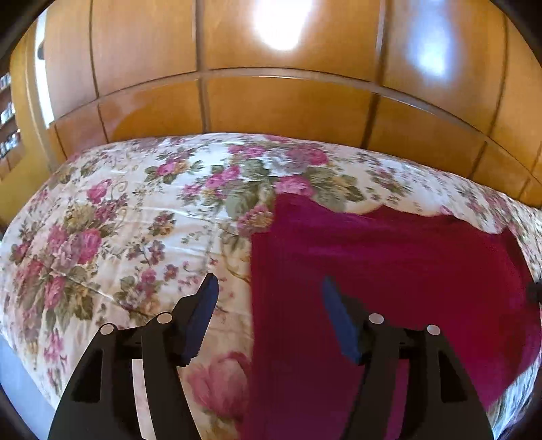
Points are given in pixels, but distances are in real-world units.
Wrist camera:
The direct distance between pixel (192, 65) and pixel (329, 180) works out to 40.3 cm.
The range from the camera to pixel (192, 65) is 34.5 cm.
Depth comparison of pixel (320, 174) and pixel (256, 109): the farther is pixel (256, 109).
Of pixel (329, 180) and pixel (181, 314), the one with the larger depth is pixel (329, 180).
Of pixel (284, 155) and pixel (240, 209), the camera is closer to pixel (240, 209).
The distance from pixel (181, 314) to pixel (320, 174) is 27.5 cm.
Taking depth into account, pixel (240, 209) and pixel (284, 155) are 13.5 cm apart.
